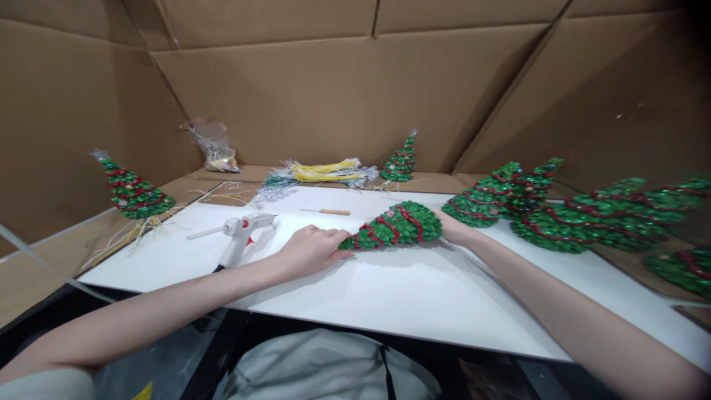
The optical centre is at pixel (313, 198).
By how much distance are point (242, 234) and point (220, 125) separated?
575 mm

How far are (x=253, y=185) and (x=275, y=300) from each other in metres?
0.418

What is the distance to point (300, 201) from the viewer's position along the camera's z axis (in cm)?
47.4

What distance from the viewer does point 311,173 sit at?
0.539m

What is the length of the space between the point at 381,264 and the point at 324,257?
0.116 metres

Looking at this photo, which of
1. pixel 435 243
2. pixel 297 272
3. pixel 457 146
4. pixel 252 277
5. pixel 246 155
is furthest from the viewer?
pixel 246 155

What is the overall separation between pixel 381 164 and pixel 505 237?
16.08 inches

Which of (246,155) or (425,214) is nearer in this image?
(425,214)

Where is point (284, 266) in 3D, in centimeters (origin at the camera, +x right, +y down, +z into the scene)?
(-3.8, 12.0, 23.1)

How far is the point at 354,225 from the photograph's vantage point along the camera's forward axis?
37.9 cm

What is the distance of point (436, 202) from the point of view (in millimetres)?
456

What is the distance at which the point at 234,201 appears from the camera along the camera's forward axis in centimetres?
47.6

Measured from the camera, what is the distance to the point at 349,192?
515mm

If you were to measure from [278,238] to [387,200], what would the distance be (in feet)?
1.030

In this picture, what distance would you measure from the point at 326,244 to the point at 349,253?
0.223 feet

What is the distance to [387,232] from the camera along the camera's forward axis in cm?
28.6

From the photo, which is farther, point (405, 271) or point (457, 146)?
point (457, 146)

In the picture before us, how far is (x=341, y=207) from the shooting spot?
44.6 cm

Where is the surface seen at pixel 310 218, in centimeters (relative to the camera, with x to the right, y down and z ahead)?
(-0.5, 6.2, 40.6)

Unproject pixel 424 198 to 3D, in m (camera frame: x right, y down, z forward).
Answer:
(0.304, 0.000, 0.475)

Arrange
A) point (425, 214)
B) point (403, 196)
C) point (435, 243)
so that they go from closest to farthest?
1. point (425, 214)
2. point (435, 243)
3. point (403, 196)

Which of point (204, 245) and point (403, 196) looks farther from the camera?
point (403, 196)

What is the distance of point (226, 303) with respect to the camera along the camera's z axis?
8.01 inches
